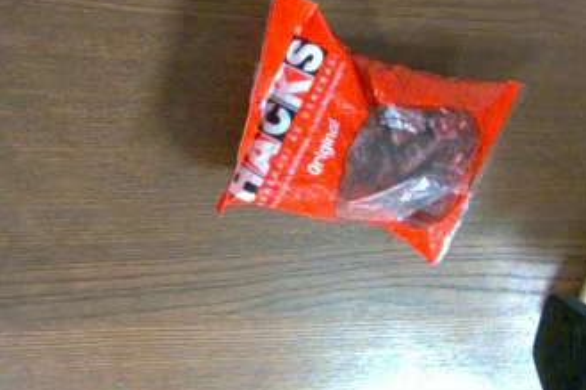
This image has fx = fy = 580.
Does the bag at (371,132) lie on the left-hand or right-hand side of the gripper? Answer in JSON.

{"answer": "right"}

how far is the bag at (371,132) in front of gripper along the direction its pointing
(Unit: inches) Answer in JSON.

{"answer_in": 7.9}

